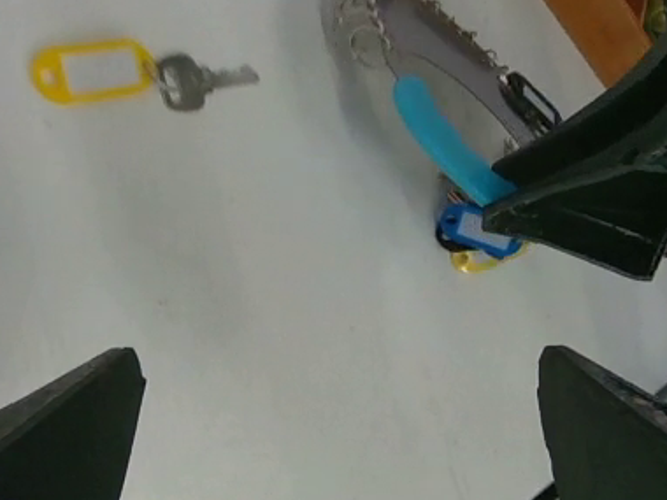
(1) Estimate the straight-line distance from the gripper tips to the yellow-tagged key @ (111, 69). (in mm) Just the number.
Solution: 182
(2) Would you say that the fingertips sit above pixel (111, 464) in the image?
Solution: yes
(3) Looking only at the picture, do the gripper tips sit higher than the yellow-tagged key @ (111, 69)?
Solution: no
